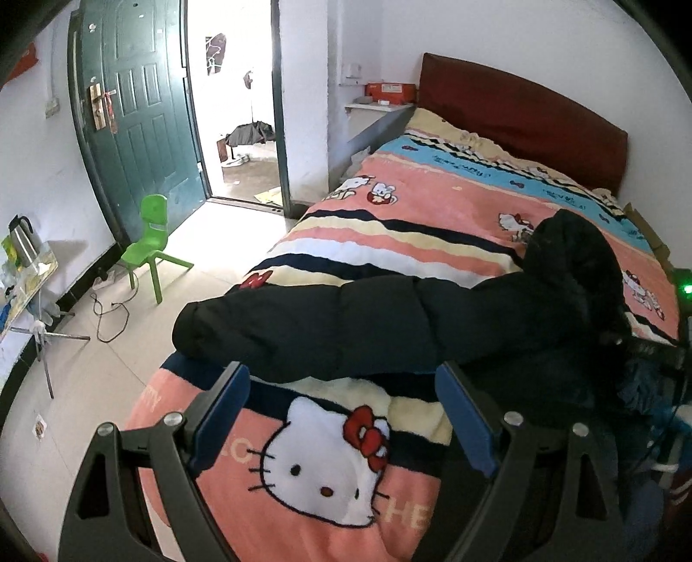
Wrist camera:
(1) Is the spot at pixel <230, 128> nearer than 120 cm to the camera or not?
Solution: no
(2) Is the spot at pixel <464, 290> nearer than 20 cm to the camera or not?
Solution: no
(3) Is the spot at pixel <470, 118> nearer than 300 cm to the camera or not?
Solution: yes
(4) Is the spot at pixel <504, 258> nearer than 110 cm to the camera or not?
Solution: yes
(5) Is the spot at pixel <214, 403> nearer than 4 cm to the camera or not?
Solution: no
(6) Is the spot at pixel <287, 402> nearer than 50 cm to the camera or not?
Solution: yes
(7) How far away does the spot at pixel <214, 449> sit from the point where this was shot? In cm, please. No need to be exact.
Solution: ~7 cm
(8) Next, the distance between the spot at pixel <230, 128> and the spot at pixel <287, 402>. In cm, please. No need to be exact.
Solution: ~278 cm
